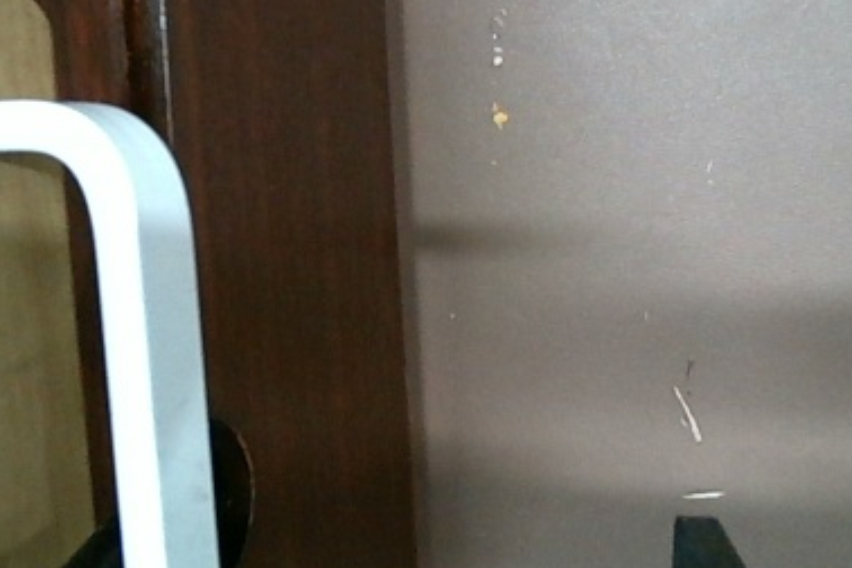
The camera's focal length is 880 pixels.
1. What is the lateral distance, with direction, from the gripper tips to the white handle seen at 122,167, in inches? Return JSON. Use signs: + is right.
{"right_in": -1.5}
